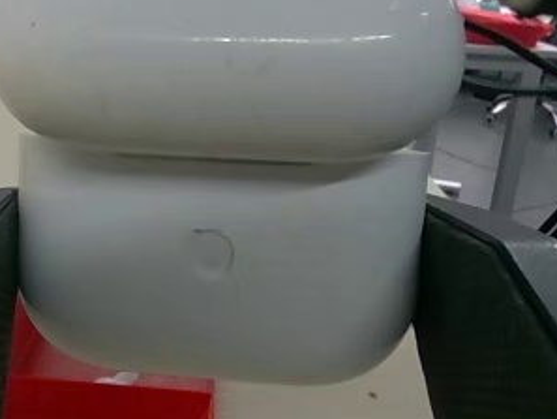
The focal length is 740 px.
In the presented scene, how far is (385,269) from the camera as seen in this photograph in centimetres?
8.9

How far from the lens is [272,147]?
8.3 centimetres

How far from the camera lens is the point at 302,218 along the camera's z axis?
0.281ft

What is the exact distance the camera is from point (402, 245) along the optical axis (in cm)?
9.0

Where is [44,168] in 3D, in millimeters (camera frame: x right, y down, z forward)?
(-28, -5, 87)

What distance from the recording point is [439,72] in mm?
83

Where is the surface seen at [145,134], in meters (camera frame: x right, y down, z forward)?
(-0.015, -0.008, 0.082)

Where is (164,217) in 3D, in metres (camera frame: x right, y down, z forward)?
(-0.013, 0.001, 0.086)

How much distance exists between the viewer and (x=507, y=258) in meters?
0.080

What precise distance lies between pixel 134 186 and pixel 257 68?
0.067ft

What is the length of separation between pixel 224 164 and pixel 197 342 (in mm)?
22

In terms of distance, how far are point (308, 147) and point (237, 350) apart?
26 millimetres

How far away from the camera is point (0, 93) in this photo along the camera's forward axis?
0.083 metres

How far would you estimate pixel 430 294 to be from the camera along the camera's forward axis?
95mm

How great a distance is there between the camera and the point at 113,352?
9.1cm

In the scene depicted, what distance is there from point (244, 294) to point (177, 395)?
144 mm

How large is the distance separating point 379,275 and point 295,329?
0.038 ft
